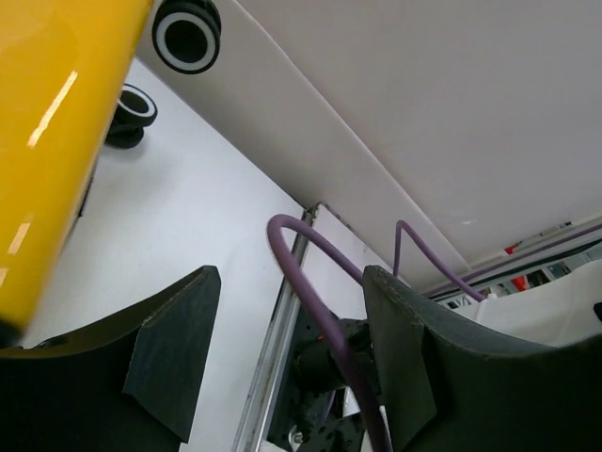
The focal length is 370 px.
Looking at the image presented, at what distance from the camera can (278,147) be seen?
61.3 centimetres

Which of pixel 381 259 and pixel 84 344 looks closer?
pixel 84 344

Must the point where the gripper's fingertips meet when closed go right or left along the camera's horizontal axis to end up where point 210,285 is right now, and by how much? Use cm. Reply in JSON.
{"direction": "left", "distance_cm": 2.9}

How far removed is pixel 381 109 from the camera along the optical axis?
1.765 feet

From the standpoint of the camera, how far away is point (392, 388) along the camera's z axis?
0.101m

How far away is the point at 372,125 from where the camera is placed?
55.8 centimetres

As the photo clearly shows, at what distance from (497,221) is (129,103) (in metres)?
0.588

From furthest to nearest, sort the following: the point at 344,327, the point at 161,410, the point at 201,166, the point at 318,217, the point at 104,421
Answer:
1. the point at 318,217
2. the point at 201,166
3. the point at 344,327
4. the point at 161,410
5. the point at 104,421

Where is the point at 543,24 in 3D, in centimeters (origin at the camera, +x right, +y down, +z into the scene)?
(28.1, -24.3, 42.7)

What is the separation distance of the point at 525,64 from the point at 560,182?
202 millimetres

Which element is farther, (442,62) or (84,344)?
(442,62)

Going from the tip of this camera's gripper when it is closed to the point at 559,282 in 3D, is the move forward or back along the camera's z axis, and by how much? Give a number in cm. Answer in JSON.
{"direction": "forward", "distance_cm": 11.1}

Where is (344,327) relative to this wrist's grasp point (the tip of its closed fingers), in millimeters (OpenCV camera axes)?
(50, 87, 247)

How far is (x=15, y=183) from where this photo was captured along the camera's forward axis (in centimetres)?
11.7

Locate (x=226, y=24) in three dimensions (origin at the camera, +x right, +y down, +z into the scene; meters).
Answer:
(-0.105, -0.281, 0.496)

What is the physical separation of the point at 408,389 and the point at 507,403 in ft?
0.126

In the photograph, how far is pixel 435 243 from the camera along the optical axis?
689 millimetres

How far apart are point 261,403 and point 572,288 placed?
0.315 meters

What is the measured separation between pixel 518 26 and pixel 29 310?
0.539 m

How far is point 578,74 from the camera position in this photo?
1.498ft

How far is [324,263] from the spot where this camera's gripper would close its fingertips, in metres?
0.459

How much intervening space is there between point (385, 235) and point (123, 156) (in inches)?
18.55

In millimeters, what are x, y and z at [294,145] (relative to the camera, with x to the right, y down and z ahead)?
(-15, -141, 606)

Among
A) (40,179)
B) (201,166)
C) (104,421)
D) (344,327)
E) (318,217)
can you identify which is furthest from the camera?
(318,217)

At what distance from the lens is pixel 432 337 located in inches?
2.91

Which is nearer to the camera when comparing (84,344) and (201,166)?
(84,344)

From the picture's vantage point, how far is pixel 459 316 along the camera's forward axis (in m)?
0.091
